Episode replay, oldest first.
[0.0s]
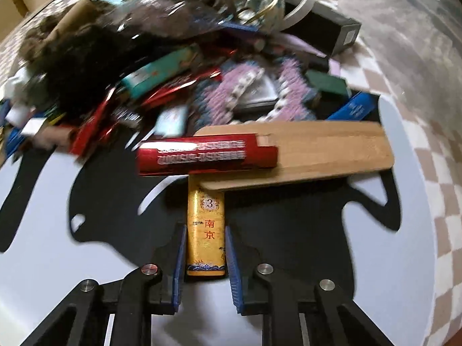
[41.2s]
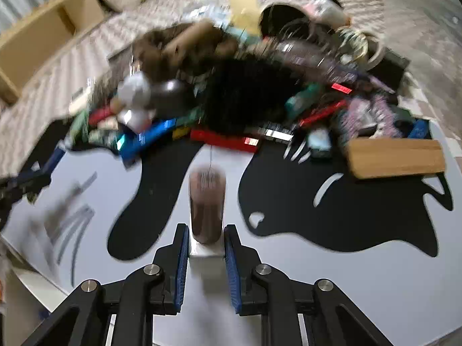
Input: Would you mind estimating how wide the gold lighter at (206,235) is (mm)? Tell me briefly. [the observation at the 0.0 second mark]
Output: 22 millimeters or so.
